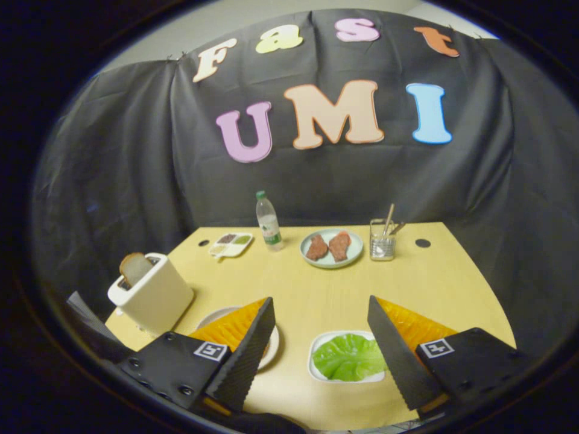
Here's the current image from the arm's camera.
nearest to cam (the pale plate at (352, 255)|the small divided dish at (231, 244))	pale plate
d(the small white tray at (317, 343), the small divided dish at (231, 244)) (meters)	0.548
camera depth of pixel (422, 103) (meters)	0.508
